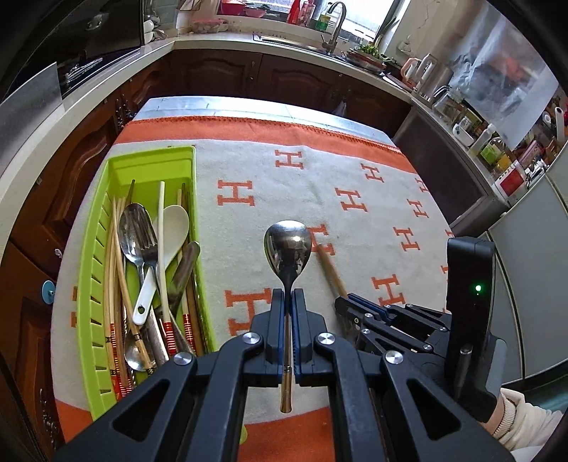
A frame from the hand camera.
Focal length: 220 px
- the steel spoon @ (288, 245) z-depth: 13 centimeters
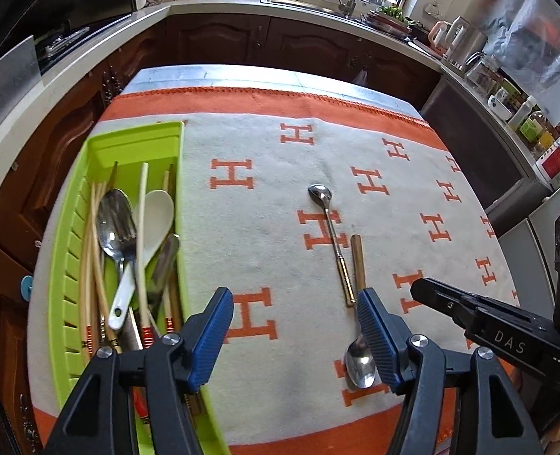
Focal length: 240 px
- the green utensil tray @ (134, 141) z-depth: 22 centimeters
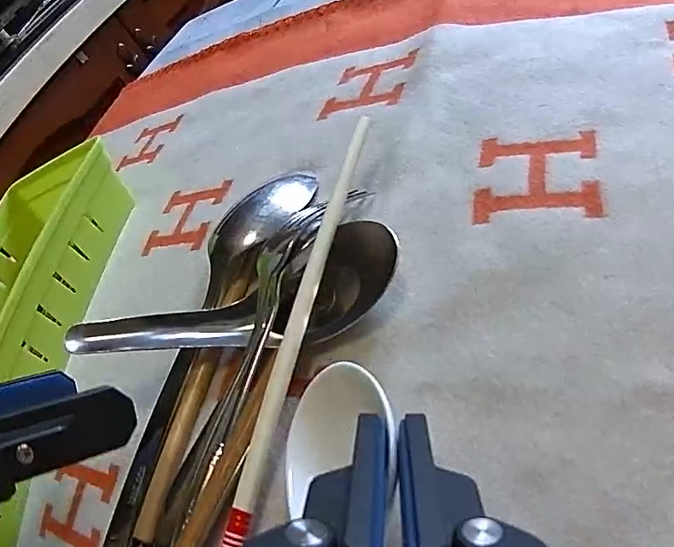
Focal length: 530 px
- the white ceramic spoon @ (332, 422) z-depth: 14 centimeters
